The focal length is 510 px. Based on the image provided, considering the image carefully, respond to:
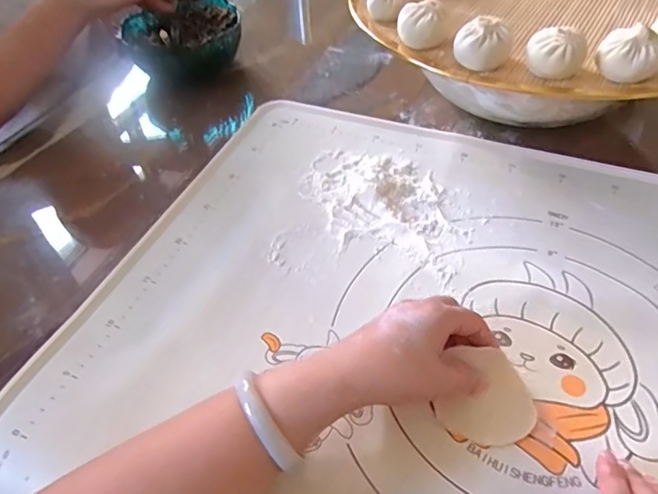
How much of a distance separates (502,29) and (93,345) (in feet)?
1.360

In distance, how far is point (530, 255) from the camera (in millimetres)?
448

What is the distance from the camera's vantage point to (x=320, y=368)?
0.974 ft

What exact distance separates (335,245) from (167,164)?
251mm

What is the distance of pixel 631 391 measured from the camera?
363 mm

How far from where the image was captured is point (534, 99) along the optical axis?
50.2 cm

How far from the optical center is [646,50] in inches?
15.27

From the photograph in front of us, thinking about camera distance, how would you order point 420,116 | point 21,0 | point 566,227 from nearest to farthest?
1. point 566,227
2. point 420,116
3. point 21,0

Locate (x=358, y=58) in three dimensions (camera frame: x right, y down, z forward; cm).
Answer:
(3.9, -25.3, 68.5)

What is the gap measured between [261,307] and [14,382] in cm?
19.3

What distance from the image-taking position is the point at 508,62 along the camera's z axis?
42.5cm

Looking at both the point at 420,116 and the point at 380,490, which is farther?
the point at 420,116

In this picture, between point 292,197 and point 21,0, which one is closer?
point 292,197

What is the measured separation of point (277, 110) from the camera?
605 mm

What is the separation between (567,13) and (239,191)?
1.191ft

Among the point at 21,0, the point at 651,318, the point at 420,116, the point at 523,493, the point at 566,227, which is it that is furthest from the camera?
the point at 21,0

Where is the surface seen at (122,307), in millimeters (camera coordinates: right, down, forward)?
(-175, 51, 432)

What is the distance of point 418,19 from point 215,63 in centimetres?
29.2

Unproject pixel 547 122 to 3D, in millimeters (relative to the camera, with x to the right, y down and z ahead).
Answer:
(225, -128, 525)

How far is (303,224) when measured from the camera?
48.1cm

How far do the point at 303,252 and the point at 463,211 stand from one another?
159 millimetres

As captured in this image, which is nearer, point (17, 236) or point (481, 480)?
point (481, 480)

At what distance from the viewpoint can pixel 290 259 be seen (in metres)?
0.456
